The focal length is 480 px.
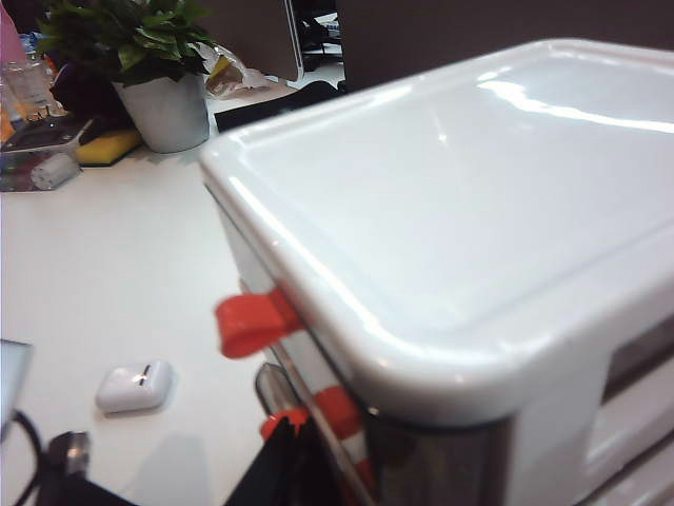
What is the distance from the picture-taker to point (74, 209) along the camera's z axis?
0.75 m

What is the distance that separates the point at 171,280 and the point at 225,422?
22.5 centimetres

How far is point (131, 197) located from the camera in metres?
0.75

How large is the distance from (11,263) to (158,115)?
14.08 inches

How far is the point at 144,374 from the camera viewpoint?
0.40m

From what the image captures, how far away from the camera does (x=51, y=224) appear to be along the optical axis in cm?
71.6

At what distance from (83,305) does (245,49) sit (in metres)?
0.91

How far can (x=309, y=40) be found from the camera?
139.9 cm

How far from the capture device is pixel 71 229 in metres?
0.69

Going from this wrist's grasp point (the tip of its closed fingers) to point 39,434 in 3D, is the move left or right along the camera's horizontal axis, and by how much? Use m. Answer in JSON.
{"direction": "left", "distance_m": 0.235}

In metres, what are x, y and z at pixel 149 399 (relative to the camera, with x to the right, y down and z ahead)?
(-0.156, 0.118, 0.386)

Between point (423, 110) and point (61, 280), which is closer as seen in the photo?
point (423, 110)

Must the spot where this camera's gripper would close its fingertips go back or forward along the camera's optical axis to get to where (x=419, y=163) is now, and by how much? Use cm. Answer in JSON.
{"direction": "forward", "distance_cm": 3.0}

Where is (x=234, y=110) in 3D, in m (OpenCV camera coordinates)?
(-0.229, -0.297, 1.009)

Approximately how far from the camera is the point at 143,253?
605 mm

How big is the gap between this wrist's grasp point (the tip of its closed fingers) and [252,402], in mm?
304

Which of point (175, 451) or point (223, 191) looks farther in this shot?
point (175, 451)

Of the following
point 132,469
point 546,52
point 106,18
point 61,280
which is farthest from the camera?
point 106,18

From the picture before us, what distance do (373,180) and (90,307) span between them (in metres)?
0.50

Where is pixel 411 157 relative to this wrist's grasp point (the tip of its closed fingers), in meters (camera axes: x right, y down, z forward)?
(0.027, -0.062, 0.033)

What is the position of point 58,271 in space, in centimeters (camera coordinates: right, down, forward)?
(-35.3, 2.5, 59.7)

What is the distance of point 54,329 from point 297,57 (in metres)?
0.86

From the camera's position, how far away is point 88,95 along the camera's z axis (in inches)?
37.93

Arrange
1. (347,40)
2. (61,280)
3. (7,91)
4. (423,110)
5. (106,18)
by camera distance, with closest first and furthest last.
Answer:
(423,110), (61,280), (106,18), (347,40), (7,91)

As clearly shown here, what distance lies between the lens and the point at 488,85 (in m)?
0.17

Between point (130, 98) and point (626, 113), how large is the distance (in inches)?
34.24

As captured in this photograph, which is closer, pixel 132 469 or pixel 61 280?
pixel 132 469
